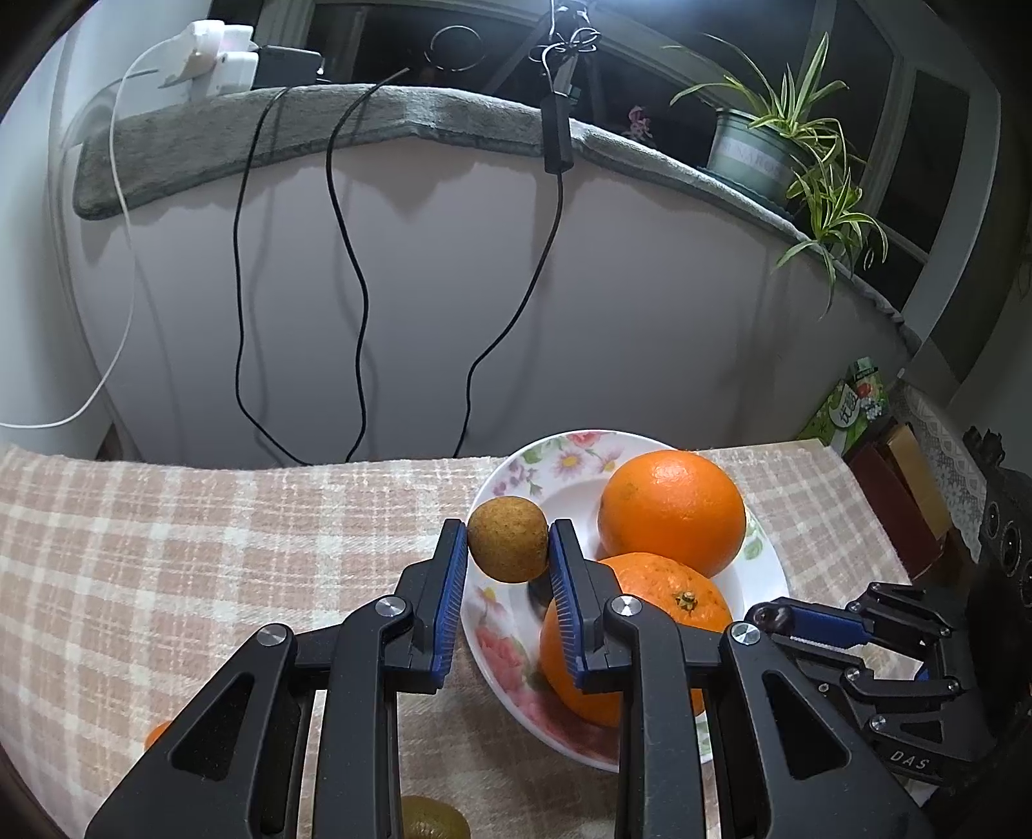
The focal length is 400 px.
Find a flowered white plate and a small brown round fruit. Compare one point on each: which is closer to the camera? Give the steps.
Flowered white plate: pixel (568, 465), depth ≈ 20.8 cm
Small brown round fruit: pixel (508, 539), depth ≈ 11.4 cm
Comparison: 11.4 < 20.8
Answer: small brown round fruit
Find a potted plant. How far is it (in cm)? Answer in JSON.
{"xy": [774, 149], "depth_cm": 30.8}
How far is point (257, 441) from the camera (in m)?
0.385
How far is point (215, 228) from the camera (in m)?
0.223
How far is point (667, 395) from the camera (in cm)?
50.4
